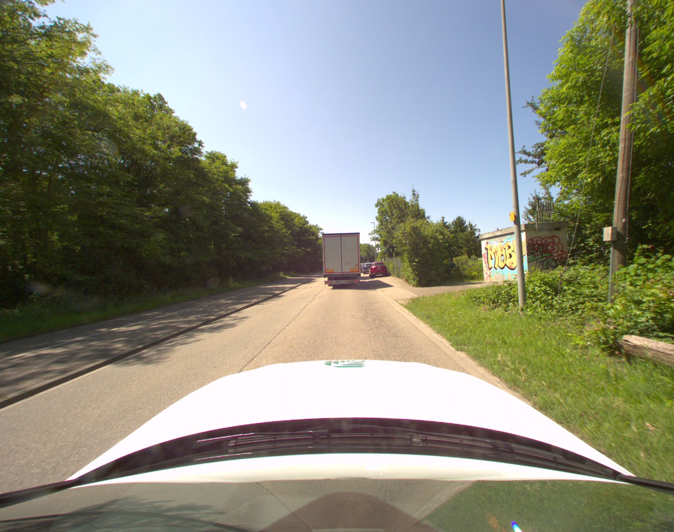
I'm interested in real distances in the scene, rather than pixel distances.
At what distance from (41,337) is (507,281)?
12948mm

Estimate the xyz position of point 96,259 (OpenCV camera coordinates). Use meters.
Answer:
(-12.07, -0.22, 12.40)

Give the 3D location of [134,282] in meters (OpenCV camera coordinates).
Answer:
(-11.00, 0.96, 13.36)

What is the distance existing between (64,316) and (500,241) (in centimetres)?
1806

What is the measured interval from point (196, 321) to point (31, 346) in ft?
11.5

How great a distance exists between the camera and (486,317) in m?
5.70

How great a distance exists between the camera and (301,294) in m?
15.3

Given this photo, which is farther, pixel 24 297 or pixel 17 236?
pixel 17 236

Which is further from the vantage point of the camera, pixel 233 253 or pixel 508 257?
pixel 233 253

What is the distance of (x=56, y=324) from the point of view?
25.9ft

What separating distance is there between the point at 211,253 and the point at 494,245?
20068mm

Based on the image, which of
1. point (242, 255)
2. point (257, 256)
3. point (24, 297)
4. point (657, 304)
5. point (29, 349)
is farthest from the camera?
point (257, 256)

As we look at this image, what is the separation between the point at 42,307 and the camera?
27.4ft

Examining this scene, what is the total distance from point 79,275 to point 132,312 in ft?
8.07

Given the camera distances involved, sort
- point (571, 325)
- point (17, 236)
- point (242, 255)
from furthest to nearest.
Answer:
point (242, 255) → point (17, 236) → point (571, 325)

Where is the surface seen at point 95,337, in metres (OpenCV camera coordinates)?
(-6.55, 1.90, 6.69)

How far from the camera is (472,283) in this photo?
536 inches

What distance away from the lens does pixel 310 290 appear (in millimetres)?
17745

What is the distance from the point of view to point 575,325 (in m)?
4.10

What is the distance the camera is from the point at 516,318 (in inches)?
205

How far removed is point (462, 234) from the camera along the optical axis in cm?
6196

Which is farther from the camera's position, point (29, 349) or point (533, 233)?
point (533, 233)

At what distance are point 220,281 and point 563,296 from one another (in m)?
24.6
